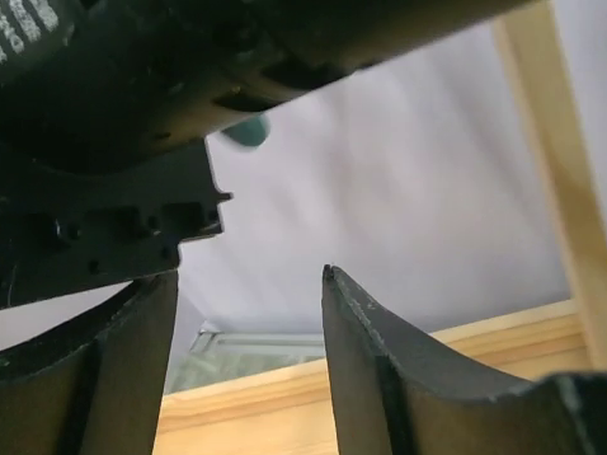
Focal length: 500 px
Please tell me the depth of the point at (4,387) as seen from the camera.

5.4 cm.

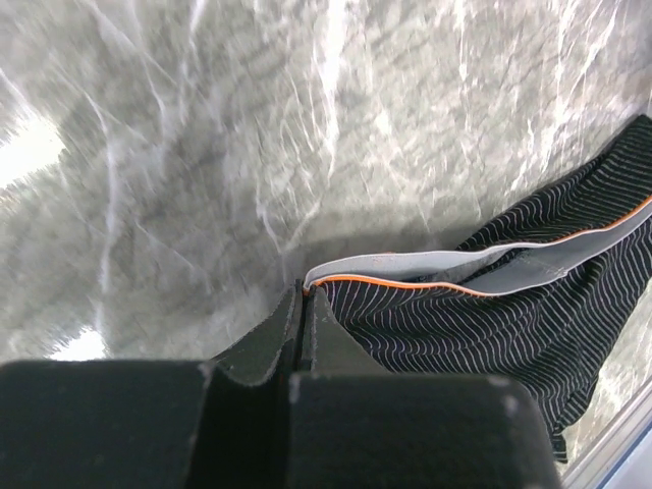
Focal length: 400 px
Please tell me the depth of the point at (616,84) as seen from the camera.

25.9 cm.

